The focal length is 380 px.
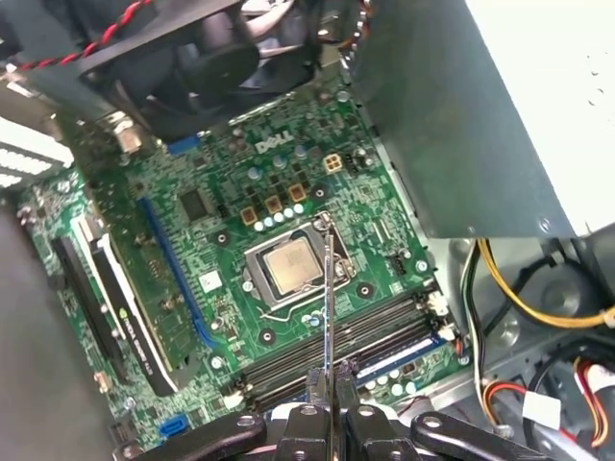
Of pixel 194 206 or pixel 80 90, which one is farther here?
pixel 194 206

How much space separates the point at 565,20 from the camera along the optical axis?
0.128 m

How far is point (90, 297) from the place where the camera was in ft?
0.831

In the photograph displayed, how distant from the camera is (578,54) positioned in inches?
5.04

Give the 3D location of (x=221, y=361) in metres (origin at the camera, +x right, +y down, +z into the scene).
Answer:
(-0.058, 0.086, 0.260)

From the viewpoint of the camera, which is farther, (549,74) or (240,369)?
(240,369)

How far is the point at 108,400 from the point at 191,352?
0.082m

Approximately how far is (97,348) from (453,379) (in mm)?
253

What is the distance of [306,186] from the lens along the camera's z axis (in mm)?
266

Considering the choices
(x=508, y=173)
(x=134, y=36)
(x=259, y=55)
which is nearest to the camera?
(x=134, y=36)

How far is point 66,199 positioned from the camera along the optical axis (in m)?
0.263

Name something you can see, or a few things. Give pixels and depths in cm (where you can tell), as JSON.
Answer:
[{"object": "ram", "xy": [327, 289]}, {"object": "CPU socket", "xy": [289, 270], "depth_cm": 26.0}]

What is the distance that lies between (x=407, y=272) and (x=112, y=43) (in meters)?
0.217

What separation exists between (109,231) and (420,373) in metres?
0.218

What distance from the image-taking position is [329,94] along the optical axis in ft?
0.881

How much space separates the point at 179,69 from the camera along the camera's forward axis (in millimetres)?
161

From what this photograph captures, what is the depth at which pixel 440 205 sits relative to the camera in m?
0.229

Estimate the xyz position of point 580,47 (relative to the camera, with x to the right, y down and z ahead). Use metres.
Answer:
(0.093, -0.064, 0.128)
